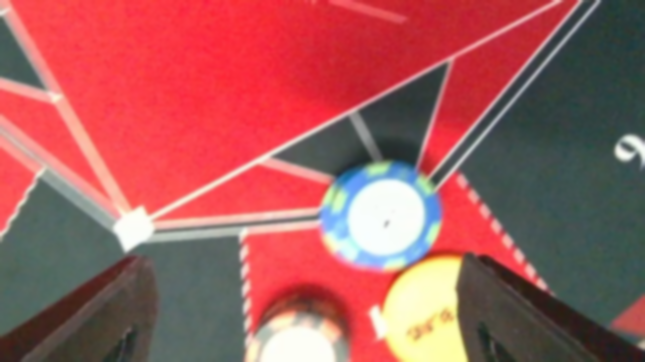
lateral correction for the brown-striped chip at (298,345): 0.1 inches left
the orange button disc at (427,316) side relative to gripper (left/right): Right
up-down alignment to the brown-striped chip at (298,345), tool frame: 2.8 inches down
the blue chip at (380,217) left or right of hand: Right
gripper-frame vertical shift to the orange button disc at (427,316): 2.7 inches down
